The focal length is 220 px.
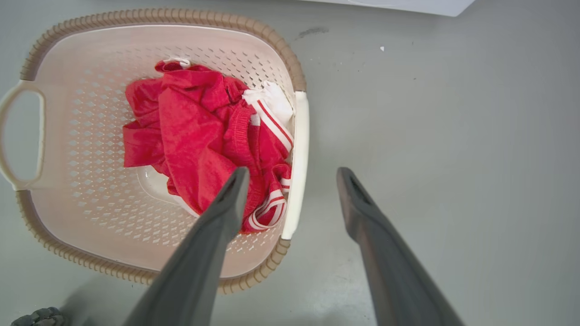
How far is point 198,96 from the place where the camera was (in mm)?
307

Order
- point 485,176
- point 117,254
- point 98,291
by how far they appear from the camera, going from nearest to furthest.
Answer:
point 117,254
point 485,176
point 98,291

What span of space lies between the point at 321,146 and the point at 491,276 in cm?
30.1

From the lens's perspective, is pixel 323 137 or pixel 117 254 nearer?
pixel 117 254

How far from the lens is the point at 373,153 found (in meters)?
0.32

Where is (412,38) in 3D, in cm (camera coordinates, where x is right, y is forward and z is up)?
(17.1, 30.4, 16.9)

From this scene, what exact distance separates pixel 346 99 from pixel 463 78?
15.9 centimetres

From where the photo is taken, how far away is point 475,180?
30.3cm

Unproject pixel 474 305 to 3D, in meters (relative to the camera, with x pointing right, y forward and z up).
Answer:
(0.264, 0.303, -0.206)

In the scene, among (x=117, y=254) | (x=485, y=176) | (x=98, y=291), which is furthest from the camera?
(x=98, y=291)

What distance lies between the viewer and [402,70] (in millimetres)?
309

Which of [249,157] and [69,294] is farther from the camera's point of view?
[69,294]

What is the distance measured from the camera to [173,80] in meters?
0.29

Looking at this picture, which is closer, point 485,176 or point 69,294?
point 485,176

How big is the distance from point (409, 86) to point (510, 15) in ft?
0.54

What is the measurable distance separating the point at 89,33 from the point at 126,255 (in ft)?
0.79

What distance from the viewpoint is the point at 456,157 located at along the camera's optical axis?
30.6 centimetres

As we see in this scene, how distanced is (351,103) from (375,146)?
0.07 metres

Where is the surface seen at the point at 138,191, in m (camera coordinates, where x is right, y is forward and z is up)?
(-0.237, 0.354, -0.048)

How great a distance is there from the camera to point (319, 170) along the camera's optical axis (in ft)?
1.09

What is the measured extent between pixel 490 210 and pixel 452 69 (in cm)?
20.2

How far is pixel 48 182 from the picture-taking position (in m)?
0.26

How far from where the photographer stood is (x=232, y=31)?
0.20 metres
